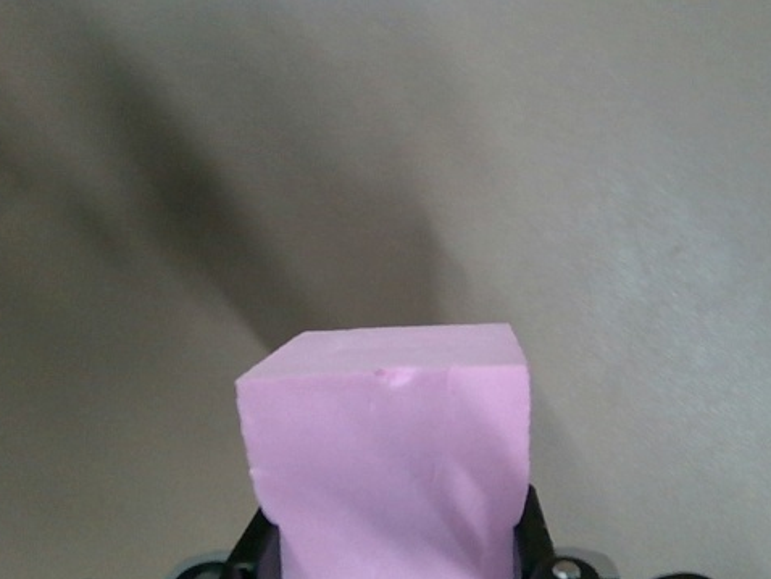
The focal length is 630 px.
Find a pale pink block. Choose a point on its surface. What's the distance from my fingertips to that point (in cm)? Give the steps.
Where the fingertips would meet: pixel (403, 512), depth ≈ 16.4 cm
Pale pink block: pixel (387, 434), depth ≈ 13.2 cm
Forward = object depth - fingertip depth = 13.2 - 16.4 = -3.2 cm
Right of the fingertips ≈ -0.1 cm
Down from the fingertips ≈ -2.8 cm
Straight-line distance = √(forward² + right² + down²) = √((-3.2)² + (-0.1)² + (-2.8)²) = 4.3 cm
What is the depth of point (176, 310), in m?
0.253
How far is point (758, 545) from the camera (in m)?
0.257
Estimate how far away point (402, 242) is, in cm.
24.2
